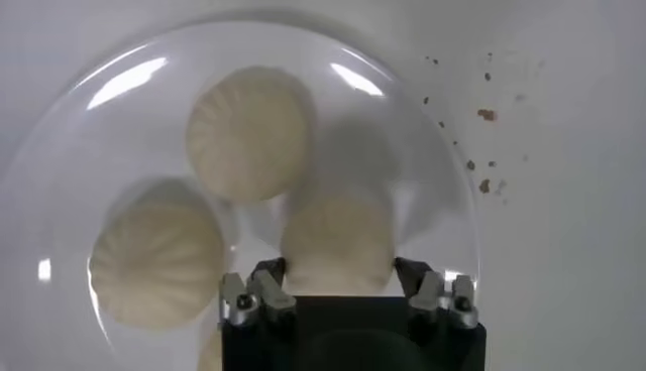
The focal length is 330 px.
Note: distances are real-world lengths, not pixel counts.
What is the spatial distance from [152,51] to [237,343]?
0.177 metres

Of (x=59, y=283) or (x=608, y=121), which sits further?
(x=608, y=121)

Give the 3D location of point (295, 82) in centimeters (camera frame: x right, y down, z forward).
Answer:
(-2.1, -7.0, 22.0)

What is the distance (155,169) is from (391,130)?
163mm

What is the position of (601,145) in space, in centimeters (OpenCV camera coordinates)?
(21.5, -3.2, 25.7)

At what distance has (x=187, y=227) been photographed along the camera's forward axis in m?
0.224

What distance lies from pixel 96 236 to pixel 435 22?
0.924ft

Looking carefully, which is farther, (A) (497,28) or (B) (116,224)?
(A) (497,28)

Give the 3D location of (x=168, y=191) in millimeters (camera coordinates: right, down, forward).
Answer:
(-108, 3, 225)

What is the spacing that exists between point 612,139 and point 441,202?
0.505 feet

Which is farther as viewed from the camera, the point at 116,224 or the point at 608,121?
the point at 608,121

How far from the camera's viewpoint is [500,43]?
0.811 feet

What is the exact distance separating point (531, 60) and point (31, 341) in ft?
1.303

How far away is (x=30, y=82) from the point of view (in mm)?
219

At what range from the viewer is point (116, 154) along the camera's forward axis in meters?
0.214

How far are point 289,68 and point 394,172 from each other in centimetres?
10.1

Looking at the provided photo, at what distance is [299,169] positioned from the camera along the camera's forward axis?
0.711 feet

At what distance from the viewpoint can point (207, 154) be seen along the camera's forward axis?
0.661 feet

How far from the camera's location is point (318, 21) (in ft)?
0.769

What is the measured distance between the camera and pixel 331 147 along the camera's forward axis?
234 mm

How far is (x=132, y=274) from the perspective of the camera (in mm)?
184
